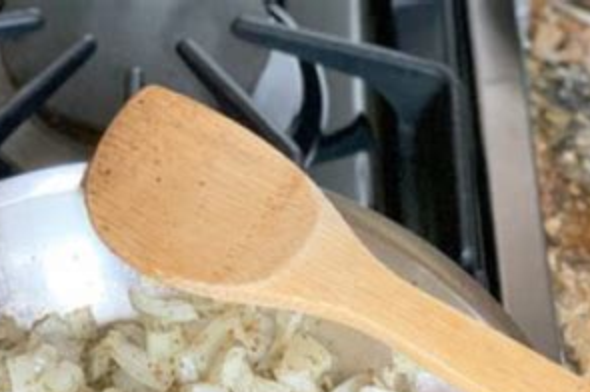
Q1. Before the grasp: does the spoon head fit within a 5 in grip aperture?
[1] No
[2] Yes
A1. 2

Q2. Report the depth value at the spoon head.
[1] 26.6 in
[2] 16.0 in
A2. 1

